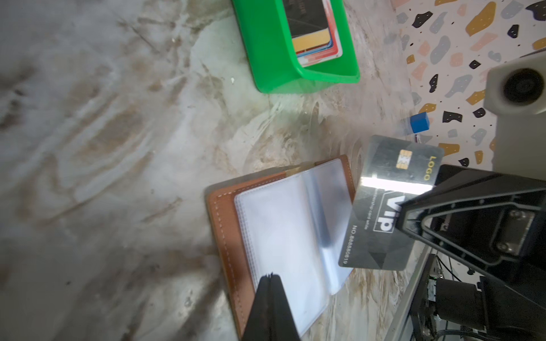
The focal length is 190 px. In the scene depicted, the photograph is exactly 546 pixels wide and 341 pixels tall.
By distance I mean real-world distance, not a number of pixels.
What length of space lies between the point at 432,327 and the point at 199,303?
0.41 meters

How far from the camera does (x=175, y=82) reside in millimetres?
99

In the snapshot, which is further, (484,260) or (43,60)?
(484,260)

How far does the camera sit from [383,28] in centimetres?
40.2

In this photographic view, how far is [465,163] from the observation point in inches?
20.69

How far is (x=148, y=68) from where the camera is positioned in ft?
0.30

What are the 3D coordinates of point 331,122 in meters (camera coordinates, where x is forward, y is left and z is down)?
(0.204, -0.065, -0.055)

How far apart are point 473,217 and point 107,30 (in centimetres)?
23.9

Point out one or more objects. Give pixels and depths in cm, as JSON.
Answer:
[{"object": "credit cards", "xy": [313, 38], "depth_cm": 13.2}, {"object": "card holder", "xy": [227, 229], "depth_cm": 10.4}, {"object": "dark card", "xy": [375, 236], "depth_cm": 13.2}, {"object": "green tray", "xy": [266, 58], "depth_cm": 11.9}, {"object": "VIP card", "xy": [380, 207], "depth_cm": 12.7}]

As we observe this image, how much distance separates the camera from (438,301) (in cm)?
32.9

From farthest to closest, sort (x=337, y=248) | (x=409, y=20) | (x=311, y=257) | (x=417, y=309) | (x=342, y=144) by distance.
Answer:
1. (x=409, y=20)
2. (x=417, y=309)
3. (x=342, y=144)
4. (x=337, y=248)
5. (x=311, y=257)

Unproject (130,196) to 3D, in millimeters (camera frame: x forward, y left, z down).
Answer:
(81, 59, 7)

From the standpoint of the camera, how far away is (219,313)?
100mm

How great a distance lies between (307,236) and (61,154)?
13.8cm

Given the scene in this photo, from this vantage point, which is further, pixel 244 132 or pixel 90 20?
pixel 244 132

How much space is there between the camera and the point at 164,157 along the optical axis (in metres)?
0.09

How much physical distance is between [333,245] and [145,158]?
0.15 metres

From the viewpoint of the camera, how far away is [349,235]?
13.1 centimetres
